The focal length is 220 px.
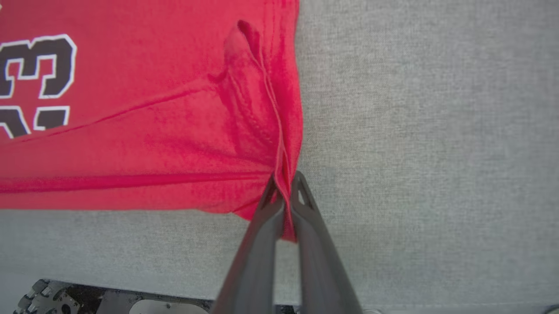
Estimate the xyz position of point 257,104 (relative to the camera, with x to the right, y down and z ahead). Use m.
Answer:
(-0.011, -0.028, 0.117)

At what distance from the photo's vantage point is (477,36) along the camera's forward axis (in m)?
0.113

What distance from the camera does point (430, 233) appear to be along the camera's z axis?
126 millimetres

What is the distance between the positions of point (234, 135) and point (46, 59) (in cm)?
14.0

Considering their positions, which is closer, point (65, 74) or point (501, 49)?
point (501, 49)

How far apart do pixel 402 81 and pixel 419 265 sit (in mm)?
111

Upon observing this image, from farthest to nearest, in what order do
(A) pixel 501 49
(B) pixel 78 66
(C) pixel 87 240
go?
(C) pixel 87 240 > (B) pixel 78 66 > (A) pixel 501 49

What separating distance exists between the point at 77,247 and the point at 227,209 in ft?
0.422

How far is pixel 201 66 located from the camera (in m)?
0.125

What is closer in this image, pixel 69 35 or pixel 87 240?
pixel 69 35

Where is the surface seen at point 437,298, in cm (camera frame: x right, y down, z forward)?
(10.0, 9.0, 13.0)

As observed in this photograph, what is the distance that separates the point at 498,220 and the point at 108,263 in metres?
0.261

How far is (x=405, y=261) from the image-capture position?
0.423ft

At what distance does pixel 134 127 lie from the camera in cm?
13.1

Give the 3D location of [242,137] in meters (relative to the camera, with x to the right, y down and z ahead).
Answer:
(-0.020, -0.011, 0.122)

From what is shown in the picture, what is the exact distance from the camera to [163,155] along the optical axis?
0.130m

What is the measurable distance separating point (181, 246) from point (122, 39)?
0.138m

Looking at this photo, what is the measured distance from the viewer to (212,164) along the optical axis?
127mm

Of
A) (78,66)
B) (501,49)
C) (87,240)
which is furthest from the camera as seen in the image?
(87,240)

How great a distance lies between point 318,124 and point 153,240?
0.135m

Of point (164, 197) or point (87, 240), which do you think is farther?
point (87, 240)

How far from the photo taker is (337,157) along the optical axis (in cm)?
12.6

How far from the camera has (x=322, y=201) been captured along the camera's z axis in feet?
0.427
